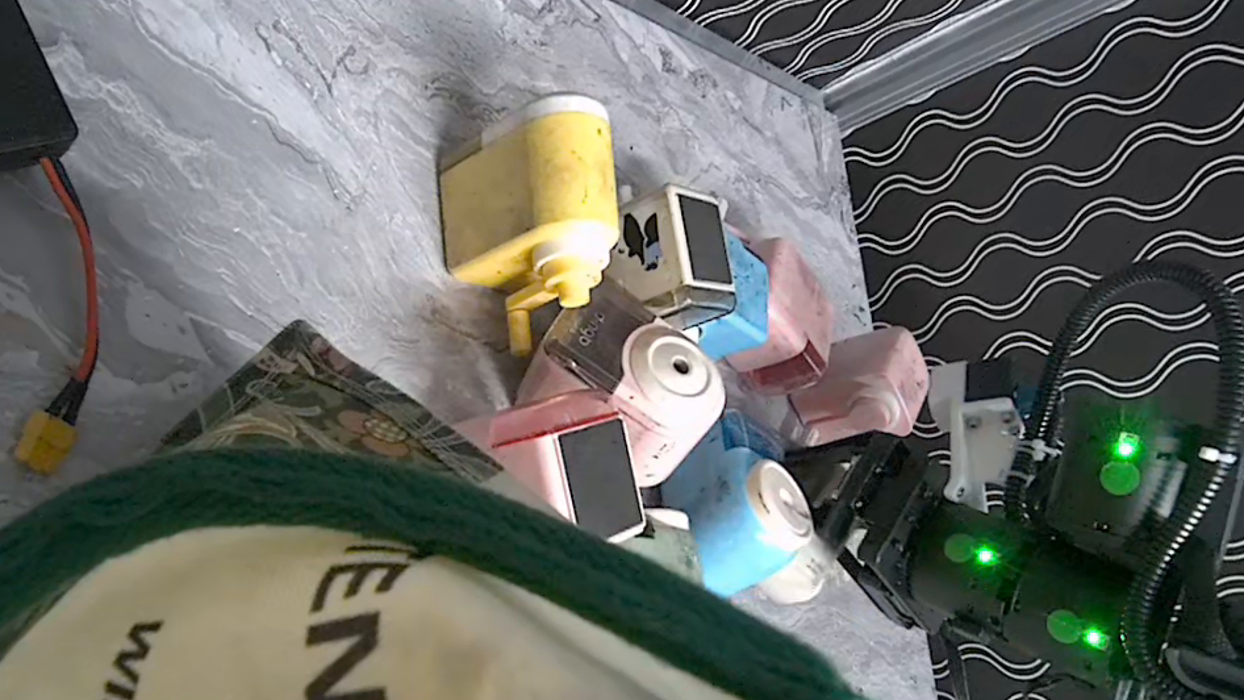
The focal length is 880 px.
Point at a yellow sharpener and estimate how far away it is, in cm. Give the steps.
Pixel: (527, 191)
Opposite edges: (463, 280), (612, 152)
Span in pixels = √((612 − 463)² + (280 − 152)²) = 196 px
True span ≈ 8.9 cm
Distance = focal length × true span ÷ span in pixels = 880 × 8.9 ÷ 196 = 40.0 cm
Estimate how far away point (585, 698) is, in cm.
9.8
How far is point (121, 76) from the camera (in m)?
0.330
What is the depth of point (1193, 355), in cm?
68.3
